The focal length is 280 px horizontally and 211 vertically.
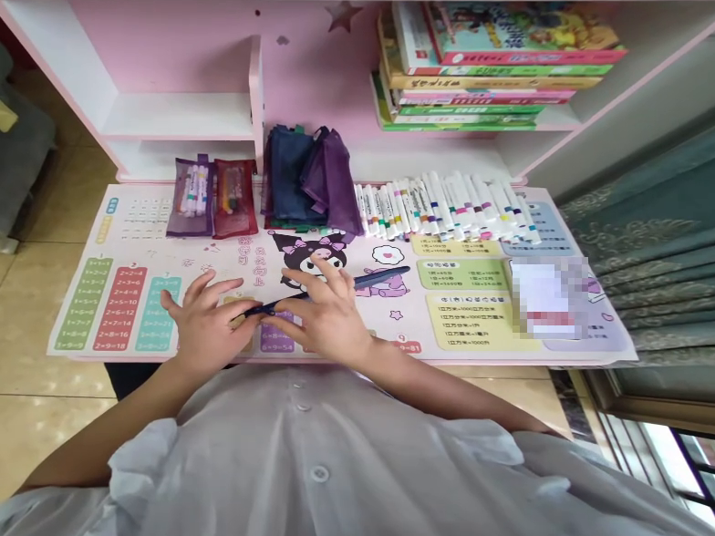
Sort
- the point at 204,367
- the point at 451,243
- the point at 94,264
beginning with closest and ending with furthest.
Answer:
the point at 204,367
the point at 94,264
the point at 451,243

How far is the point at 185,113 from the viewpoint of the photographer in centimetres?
43.3

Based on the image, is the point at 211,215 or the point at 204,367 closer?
the point at 204,367

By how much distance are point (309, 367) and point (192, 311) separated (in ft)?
0.725

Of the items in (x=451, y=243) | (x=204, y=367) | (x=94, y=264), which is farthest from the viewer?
(x=451, y=243)

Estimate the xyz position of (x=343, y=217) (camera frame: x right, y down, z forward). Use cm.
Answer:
(-2.7, -11.0, 49.2)

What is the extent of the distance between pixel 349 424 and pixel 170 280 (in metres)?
0.343

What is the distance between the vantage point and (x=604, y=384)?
54.87 inches

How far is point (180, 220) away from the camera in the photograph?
1.366 ft

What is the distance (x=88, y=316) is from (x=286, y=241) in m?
0.338

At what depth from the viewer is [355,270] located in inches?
18.63

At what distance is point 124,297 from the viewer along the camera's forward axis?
340 millimetres

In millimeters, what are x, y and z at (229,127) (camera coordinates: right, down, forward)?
(-208, -307, 442)

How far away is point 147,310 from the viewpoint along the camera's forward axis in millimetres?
341

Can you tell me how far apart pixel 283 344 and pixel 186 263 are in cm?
22.5

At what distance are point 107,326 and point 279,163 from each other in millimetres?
430

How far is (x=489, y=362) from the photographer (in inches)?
18.23

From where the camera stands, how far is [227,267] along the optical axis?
0.412 m

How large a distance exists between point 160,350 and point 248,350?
0.403 ft

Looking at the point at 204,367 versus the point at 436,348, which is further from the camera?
the point at 436,348

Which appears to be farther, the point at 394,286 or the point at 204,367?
the point at 394,286

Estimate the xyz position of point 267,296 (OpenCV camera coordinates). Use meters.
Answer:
(-0.133, 0.057, 0.405)

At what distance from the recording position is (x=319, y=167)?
475 mm
